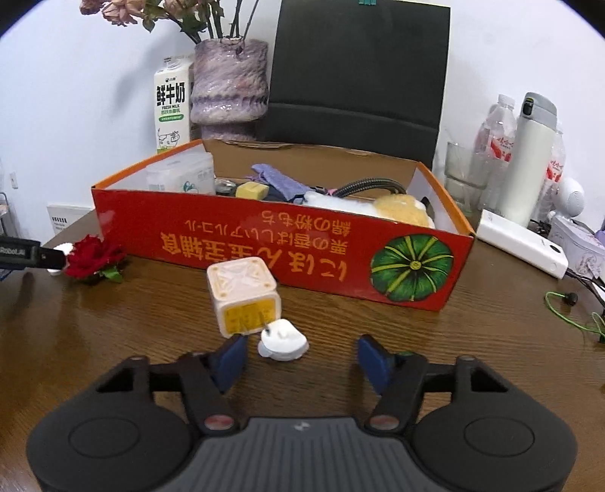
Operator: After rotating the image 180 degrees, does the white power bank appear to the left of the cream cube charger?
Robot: Yes
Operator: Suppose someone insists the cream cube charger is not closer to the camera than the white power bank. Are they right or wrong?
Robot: Wrong
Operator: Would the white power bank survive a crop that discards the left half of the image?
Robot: Yes
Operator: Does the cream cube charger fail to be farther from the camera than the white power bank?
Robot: Yes
